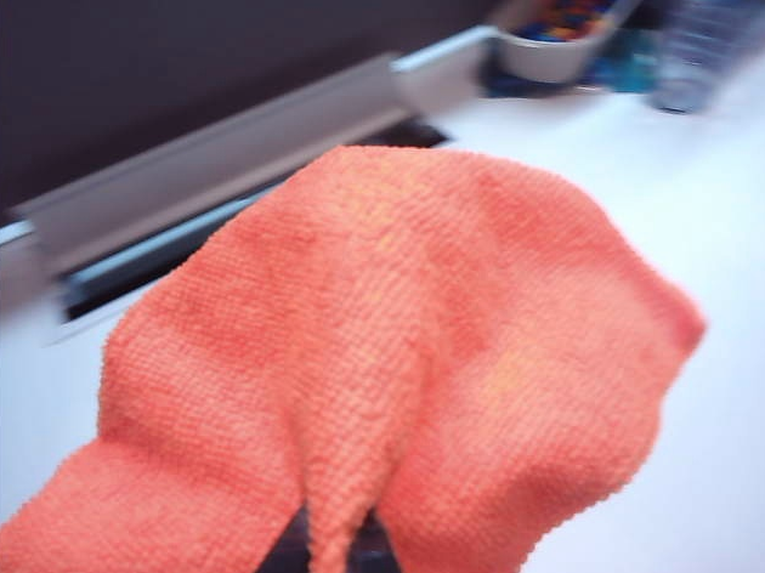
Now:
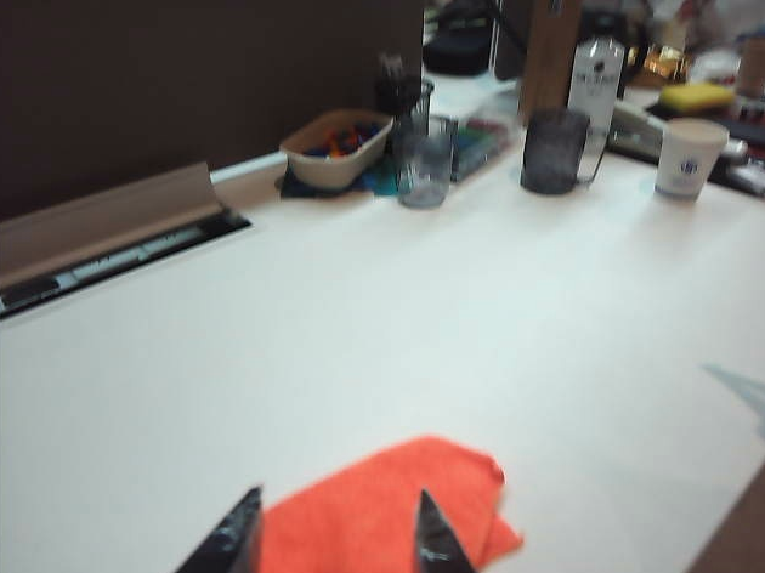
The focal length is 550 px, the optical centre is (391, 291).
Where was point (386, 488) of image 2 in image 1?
out of view
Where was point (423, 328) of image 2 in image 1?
[724, 313]
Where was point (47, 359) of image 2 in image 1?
hidden
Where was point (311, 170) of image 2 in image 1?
[528, 58]
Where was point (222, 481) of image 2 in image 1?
hidden
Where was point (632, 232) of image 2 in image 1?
out of view
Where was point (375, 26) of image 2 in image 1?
out of view
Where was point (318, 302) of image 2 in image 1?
hidden
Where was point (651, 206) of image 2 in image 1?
out of view
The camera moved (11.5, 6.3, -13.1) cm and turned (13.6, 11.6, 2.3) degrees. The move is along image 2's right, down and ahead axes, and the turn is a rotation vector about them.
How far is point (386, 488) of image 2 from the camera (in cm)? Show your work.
In image 1: out of view, so can't triangulate
Estimated depth ~ 36.8 cm
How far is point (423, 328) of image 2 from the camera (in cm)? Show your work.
In image 1: (724, 313)
Lens distortion: small
Without the rotation = (724, 313) rotated by (-13.6, -11.6, -2.3) degrees = (598, 429)
Shift in x = 598 - 423 = 175 px
Pixels from centre = 598 - 391 = 207 px
Depth = (focal length * move right - pixels from centre * move ahead) / shift = (550 * 11.5 - 207 * (-13.1)) / 175 = (6325 - (-2711.7)) / 175 = 9036.7 / 175 = 51.6 cm
